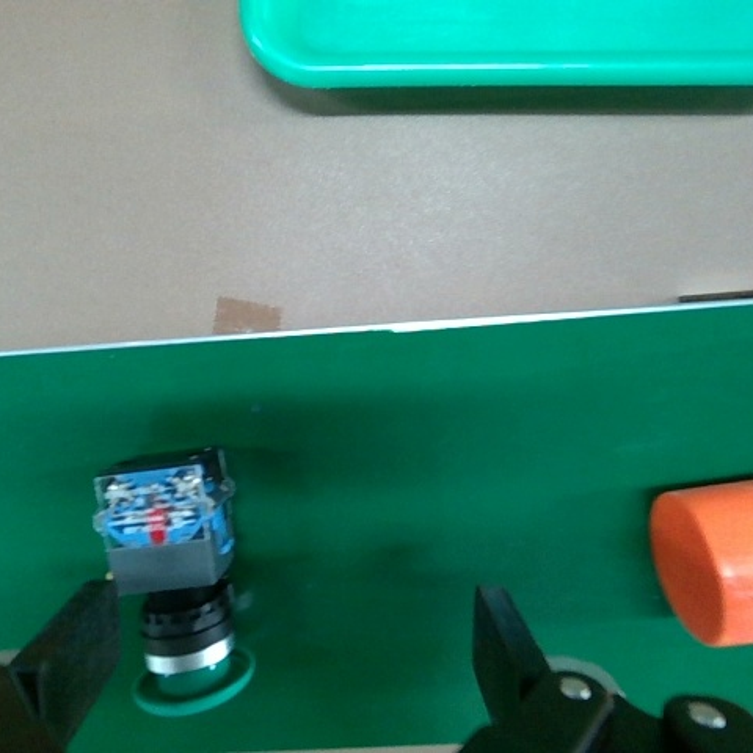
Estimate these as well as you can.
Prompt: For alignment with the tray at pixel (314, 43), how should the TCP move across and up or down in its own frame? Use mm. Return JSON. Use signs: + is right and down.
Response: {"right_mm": 1, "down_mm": -189}

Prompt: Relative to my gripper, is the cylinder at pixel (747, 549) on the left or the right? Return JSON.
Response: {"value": "right"}

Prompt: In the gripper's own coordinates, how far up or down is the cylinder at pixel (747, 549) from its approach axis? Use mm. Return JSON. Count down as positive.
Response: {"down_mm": -9}

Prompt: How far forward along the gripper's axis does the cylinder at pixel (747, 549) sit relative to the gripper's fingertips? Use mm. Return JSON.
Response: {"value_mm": 9}

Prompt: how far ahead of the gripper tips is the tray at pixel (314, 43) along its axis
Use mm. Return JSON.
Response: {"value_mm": 112}

